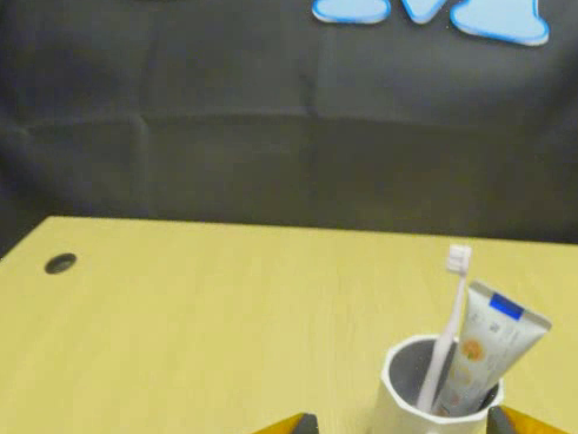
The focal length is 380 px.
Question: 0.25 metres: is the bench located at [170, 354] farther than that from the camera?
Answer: yep

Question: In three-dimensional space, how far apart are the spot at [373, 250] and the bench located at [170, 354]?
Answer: 0.301 metres

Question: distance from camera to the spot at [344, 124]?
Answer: 0.518 metres

